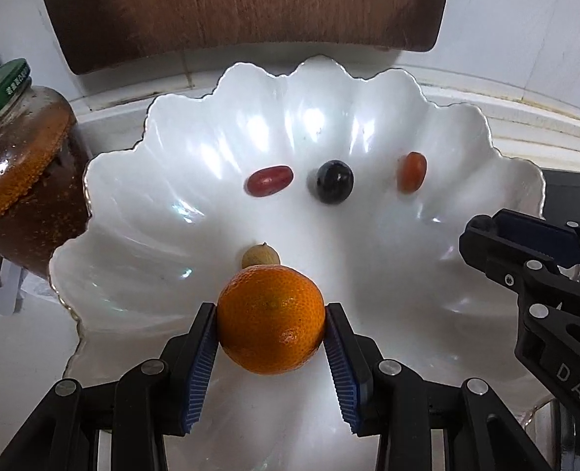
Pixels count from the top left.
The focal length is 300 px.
Which of the scalloped white bowl at pixel (116, 214) and the red oblong grape at pixel (270, 181) is at the front, depth-wise?
1) the red oblong grape
2) the scalloped white bowl
2
What's the camera's distance to the black grape at pixel (334, 181)?
1) 0.193 m
2) 0.121 m
3) 0.047 m
4) 0.076 m
1
Find the depth of the tan longan at pixel (260, 257).
1) 0.060 m
2) 0.165 m
3) 0.100 m
2
Is the spot at pixel (89, 346) farther from the camera than the orange-red cherry tomato at pixel (412, 172)?
1) No
2) Yes
1
